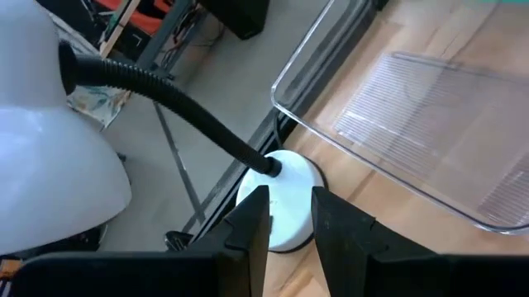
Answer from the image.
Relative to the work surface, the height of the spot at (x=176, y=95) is 18 centimeters.
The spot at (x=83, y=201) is 22 centimeters above the work surface.
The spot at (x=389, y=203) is 0 centimeters above the work surface.
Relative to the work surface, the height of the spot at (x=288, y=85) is 2 centimeters.
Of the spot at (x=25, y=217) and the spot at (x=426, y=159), the spot at (x=426, y=159) is lower.
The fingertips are 19 centimeters off the work surface.
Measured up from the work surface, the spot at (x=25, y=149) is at 26 centimeters.
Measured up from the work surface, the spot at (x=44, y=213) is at 24 centimeters.
